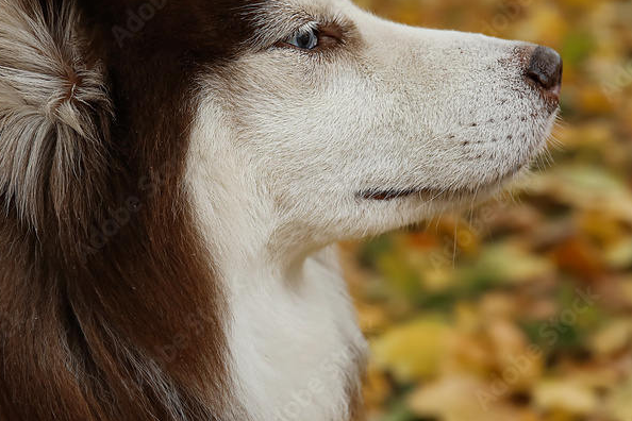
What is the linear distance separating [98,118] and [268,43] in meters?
0.43

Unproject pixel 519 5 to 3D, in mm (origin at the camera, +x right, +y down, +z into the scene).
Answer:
(1263, -1276, 6166)

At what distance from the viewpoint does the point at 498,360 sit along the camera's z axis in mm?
3157

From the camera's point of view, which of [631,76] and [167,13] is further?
[631,76]

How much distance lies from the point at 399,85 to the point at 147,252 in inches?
27.4

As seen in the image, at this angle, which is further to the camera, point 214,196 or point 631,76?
point 631,76

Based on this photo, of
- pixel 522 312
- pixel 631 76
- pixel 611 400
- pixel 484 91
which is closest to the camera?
pixel 484 91

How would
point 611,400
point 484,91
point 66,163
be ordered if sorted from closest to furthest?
point 66,163
point 484,91
point 611,400

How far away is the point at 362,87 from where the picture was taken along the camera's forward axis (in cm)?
217

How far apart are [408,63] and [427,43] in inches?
3.3

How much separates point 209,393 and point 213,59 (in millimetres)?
683

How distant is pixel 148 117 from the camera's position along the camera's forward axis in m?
1.90

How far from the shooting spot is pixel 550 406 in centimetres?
290

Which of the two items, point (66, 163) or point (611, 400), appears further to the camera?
point (611, 400)

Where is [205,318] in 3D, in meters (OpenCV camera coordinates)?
(-0.22, 0.22, 1.96)

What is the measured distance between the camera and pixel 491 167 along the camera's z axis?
7.21 feet

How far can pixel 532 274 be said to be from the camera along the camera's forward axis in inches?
145

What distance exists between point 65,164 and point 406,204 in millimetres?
773

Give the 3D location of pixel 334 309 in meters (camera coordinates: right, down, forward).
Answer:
(0.04, 0.24, 2.40)

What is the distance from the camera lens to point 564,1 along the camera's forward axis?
6.19 m

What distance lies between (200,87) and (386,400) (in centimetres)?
167

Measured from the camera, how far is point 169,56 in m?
1.93

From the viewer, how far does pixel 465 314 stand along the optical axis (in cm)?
347
